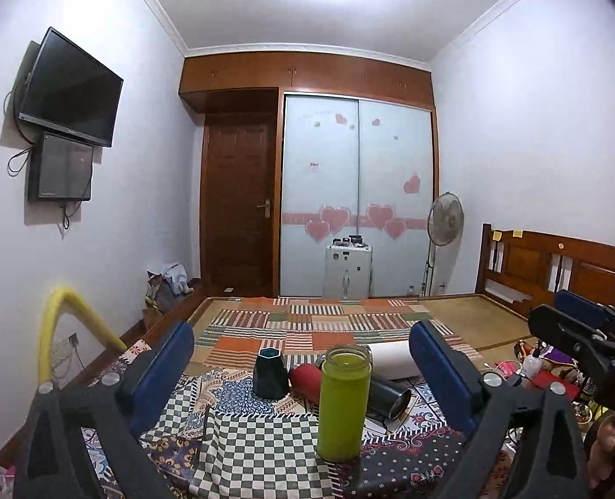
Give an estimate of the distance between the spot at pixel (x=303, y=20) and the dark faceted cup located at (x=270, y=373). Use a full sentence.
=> Between the spot at pixel (x=303, y=20) and the dark faceted cup located at (x=270, y=373), the distance is 8.1 feet.
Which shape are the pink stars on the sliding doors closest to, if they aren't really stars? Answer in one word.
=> Hearts
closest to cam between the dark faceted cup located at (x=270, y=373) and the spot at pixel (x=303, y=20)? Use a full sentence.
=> Checking the dark faceted cup located at (x=270, y=373) against the spot at pixel (x=303, y=20), the one with less depth is the dark faceted cup located at (x=270, y=373).
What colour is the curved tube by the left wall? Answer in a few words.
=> Bright yellow
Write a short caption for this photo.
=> Bottles on patterned cloth in a bedroom
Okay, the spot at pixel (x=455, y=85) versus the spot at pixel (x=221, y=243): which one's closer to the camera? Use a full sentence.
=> Out of the spot at pixel (x=455, y=85) and the spot at pixel (x=221, y=243), closest to the camera is the spot at pixel (x=455, y=85).
